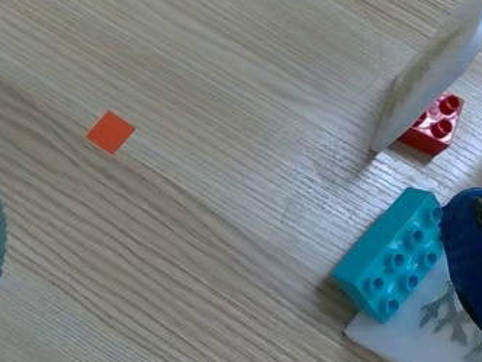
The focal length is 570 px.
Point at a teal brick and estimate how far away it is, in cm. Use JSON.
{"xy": [389, 259], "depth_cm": 28.4}
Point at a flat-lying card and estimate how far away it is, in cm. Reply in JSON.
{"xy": [427, 351], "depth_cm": 26.3}
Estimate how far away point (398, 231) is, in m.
0.286
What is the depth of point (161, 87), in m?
0.331
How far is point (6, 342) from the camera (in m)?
0.284
